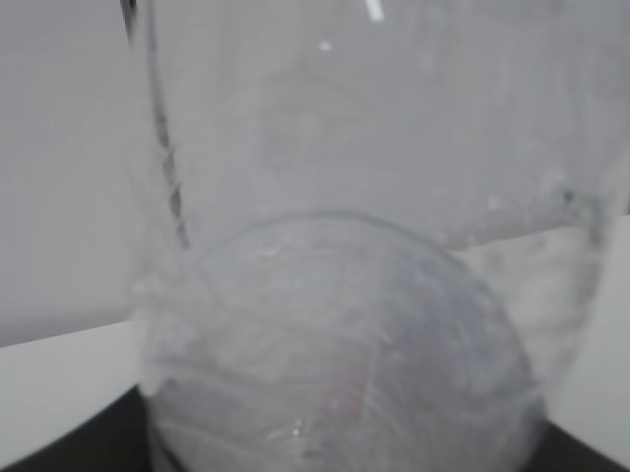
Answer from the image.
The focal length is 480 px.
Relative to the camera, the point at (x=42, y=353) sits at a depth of 31.8cm.
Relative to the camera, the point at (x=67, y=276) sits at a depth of 33.0cm.
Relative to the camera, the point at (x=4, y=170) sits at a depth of 28.9cm.
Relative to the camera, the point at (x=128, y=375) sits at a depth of 29.7cm.
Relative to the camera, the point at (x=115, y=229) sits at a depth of 32.3cm.
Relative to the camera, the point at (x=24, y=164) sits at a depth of 29.0cm.
